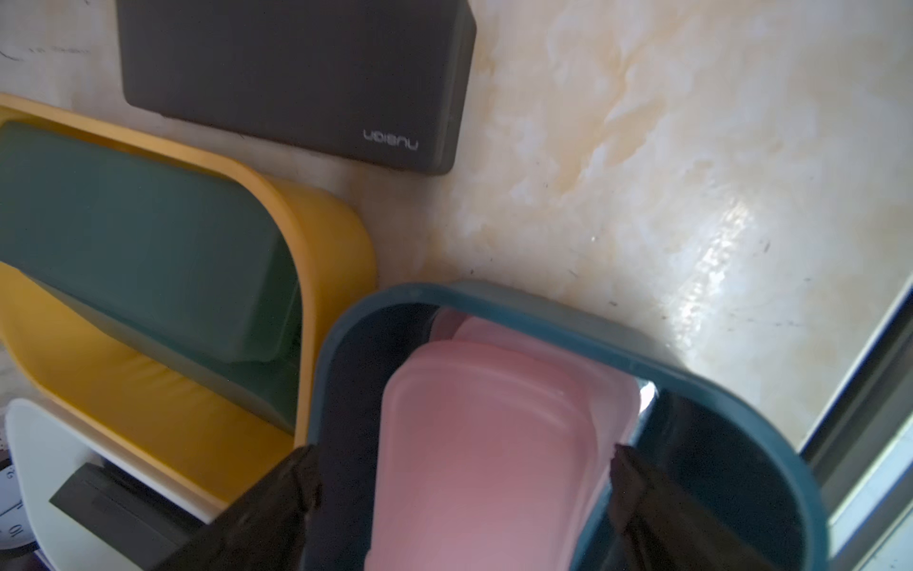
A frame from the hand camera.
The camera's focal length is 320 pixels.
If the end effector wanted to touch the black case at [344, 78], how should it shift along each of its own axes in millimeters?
52 millimeters to the left / 99 millimeters up / 102 millimeters forward
